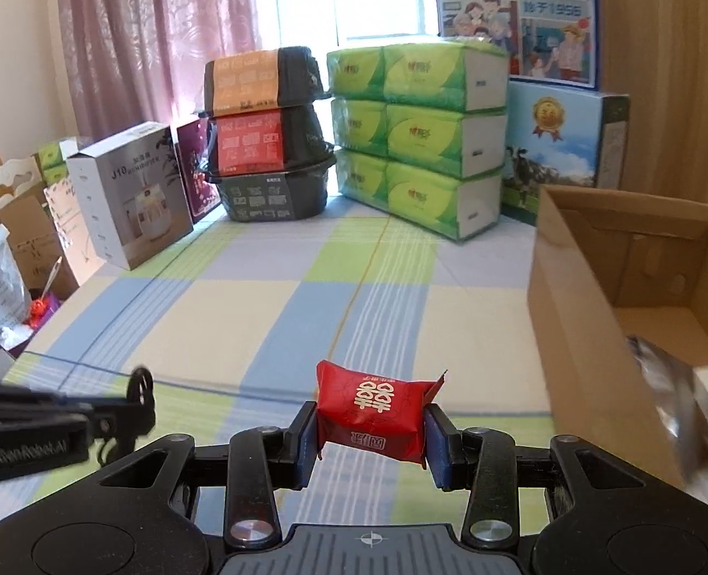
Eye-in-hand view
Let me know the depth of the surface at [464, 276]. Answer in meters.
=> 0.445 meters
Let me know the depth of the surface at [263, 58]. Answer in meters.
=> 0.486 meters
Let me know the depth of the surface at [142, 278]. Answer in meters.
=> 0.515 meters
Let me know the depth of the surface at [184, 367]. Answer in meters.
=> 0.363 meters
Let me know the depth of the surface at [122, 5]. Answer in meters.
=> 1.177 meters
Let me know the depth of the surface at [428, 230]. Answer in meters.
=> 0.546 meters
